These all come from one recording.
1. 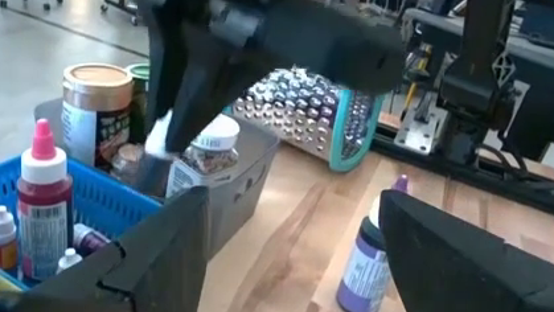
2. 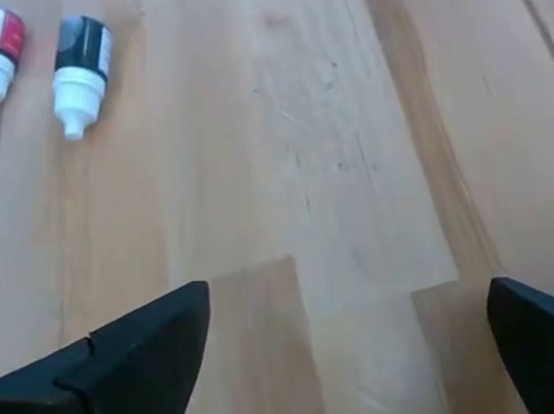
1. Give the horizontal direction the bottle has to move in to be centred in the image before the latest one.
right
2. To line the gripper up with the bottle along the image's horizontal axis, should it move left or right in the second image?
left
